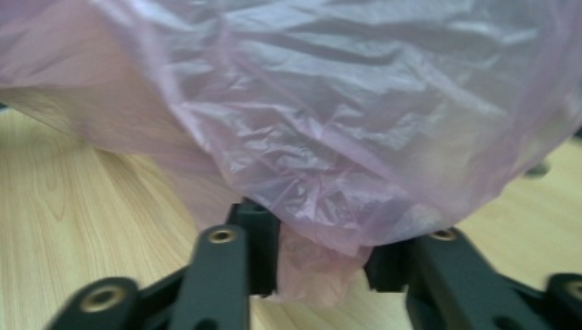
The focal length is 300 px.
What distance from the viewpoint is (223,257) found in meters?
0.062

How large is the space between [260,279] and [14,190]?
1.136ft

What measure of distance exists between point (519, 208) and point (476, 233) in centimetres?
5.6

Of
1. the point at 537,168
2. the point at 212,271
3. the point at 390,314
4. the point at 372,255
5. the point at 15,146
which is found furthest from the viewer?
the point at 15,146

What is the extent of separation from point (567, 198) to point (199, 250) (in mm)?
337

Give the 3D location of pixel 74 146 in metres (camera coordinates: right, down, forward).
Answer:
(-0.253, -0.022, 0.348)

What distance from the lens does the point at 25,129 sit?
15.00 inches

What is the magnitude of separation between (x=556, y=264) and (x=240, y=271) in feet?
0.869

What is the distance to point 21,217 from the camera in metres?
0.266

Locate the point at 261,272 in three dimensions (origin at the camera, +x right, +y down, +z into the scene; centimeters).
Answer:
(-0.7, 2.7, 7.5)

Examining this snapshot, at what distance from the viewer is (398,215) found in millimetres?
71

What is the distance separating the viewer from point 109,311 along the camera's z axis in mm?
50

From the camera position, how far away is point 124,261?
0.225 meters

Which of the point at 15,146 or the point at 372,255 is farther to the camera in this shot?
the point at 15,146

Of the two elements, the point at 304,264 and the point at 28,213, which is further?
the point at 28,213

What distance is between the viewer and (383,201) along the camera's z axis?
0.235 feet

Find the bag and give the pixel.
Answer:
[343,103]

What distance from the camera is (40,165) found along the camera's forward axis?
1.064 feet
